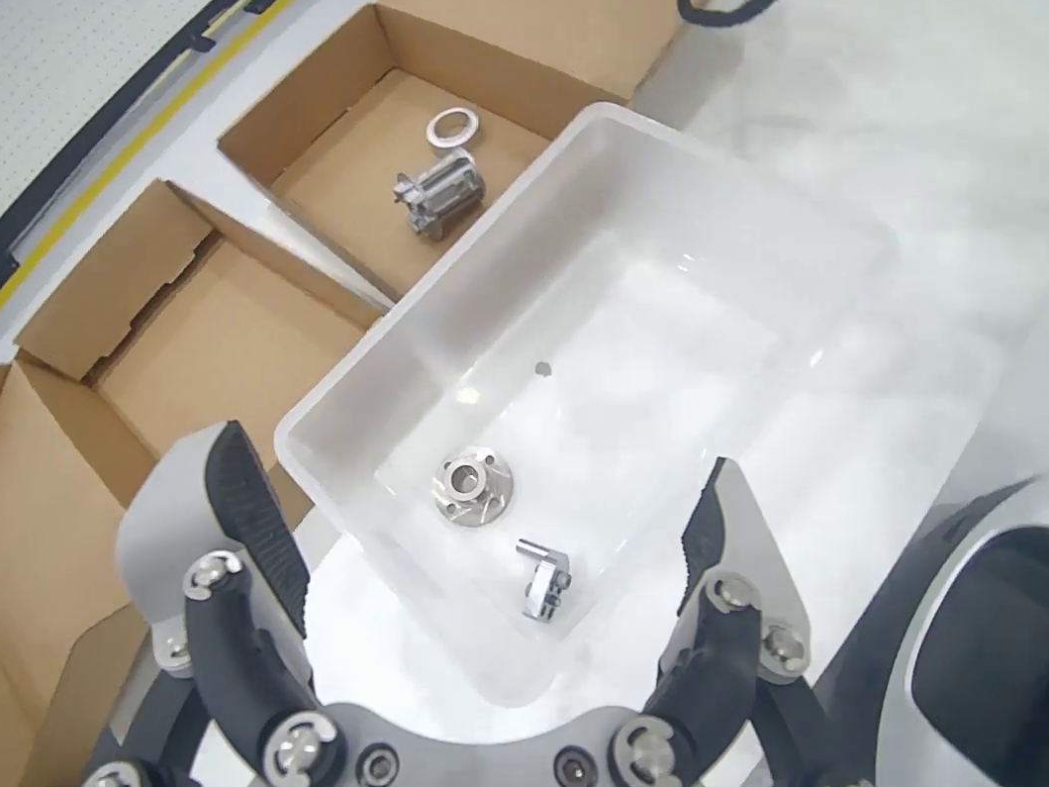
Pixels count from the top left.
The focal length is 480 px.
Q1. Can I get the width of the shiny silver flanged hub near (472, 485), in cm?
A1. Close to 5.5 cm.

